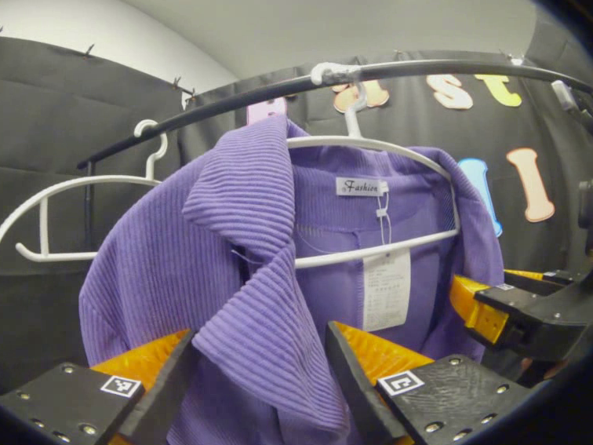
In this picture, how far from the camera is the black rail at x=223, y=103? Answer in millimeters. ~235 millimeters
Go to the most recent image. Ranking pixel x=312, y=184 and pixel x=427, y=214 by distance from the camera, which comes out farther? pixel x=427, y=214
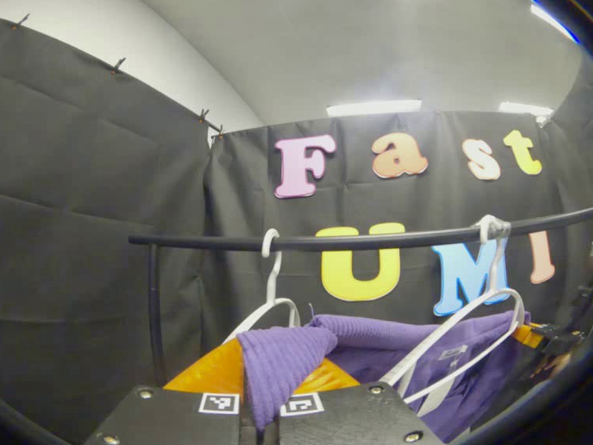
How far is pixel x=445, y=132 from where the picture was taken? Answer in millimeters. ~904 millimeters
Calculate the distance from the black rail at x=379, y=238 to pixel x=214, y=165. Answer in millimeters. ~1071 millimeters
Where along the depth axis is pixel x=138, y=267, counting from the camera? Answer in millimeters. ~770 millimeters
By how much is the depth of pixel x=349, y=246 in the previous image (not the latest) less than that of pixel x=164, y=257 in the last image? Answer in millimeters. 689 millimeters
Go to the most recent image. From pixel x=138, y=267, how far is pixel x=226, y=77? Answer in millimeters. ~2275 millimeters
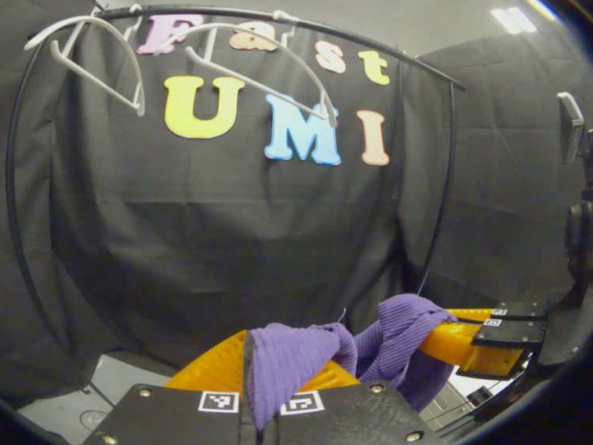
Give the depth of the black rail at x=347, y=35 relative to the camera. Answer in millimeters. ~334 millimeters
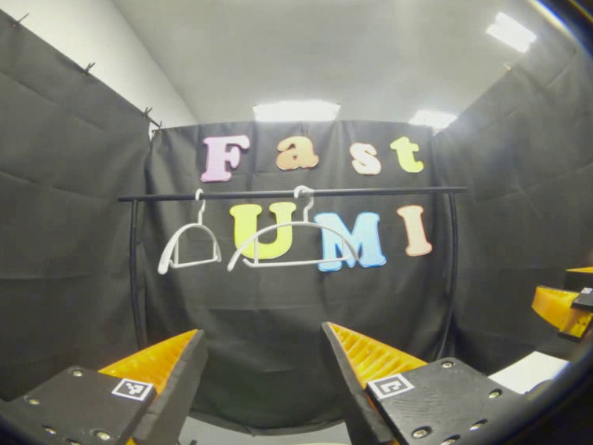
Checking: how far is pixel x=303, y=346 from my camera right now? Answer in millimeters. ~963 millimeters
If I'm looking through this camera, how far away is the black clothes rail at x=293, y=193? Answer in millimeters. ~589 millimeters
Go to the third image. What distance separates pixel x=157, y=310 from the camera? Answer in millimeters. ~795 millimeters
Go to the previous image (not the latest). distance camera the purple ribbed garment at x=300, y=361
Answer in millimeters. ~94 millimeters
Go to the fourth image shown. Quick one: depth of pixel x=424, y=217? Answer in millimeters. ~1138 millimeters
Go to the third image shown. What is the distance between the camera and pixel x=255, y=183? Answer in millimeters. ~837 millimeters
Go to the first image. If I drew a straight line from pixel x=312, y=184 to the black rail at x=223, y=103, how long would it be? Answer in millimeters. ~155 millimeters
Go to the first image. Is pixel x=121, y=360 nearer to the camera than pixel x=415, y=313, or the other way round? pixel x=121, y=360
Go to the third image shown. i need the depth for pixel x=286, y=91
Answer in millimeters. ~874 millimeters
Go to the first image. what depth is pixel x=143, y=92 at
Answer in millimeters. ~936 millimeters
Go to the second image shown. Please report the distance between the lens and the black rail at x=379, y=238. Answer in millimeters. ~251 millimeters
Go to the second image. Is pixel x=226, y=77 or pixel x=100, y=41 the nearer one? pixel x=100, y=41
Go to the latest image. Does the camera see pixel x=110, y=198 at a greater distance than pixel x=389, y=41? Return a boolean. false
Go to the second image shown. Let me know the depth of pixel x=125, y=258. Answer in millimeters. ~728 millimeters
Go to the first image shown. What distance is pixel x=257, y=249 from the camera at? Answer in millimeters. ~95 millimeters
